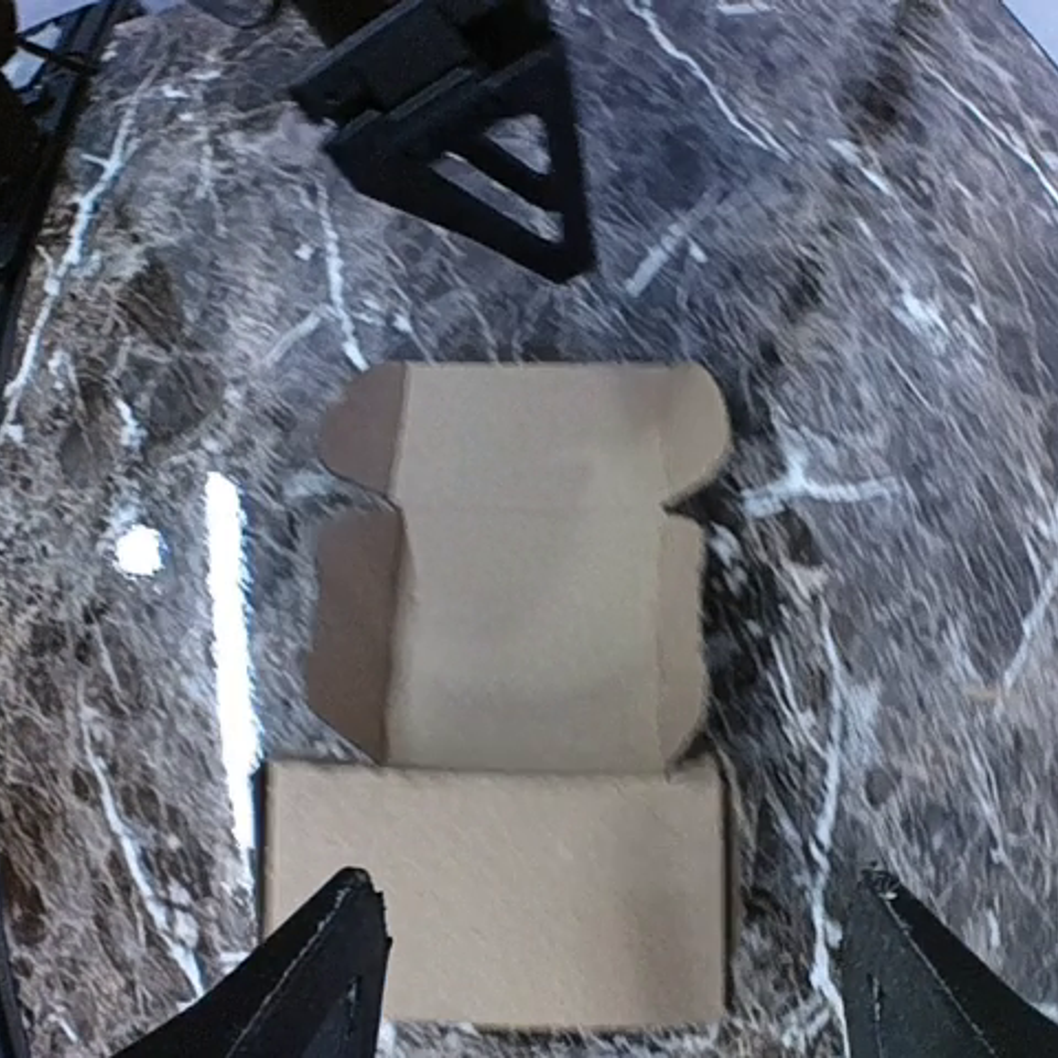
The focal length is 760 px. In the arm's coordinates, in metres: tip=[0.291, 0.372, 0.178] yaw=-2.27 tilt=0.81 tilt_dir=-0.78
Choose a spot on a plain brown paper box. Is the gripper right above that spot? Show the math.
Plain brown paper box: at (510, 633)
Spot straight below the gripper: (582, 844)
Error right in the image ≈ -0.027 m
Error up in the image ≈ 0.076 m
Image right, in the arm's axes = (cos(yaw), sin(yaw)) = (cos(-2.27), sin(-2.27)) = (-0.644, -0.765)
Image up, in the arm's axes = (-sin(yaw), cos(yaw)) = (0.765, -0.644)
Move = error right · image right + error up · image up = -0.027 · (-0.644, -0.765) + 0.076 · (0.765, -0.644) = (0.076, -0.028) m
Target = tip + move = (0.291, 0.372) + (0.076, -0.028) = (0.367, 0.344) m
Length of the move = √(0.076² + (-0.028)²) = 0.081 m
Lined up (within 0.02 m)? 0.081 ≥ 0.02, so no
